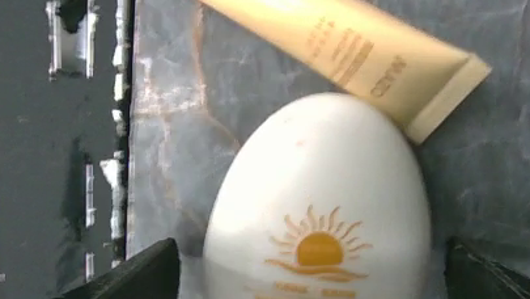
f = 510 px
In the approach direction, what's the distance between the fingertips and the tan tube seen at (266, 0) in millimetres? Tell me briefly.
About 25 mm, forward only.
Please report the left/right offset of the tan tube seen at (266, 0) from the gripper. (in millimetres) Tell me briefly.
Estimate: 10 mm left.
Compute the depth of the white egg-shaped sunscreen bottle seen at (316, 260) in camera coordinates. (in millimetres) Answer in a sentence.
It's roughly 128 mm from the lens.
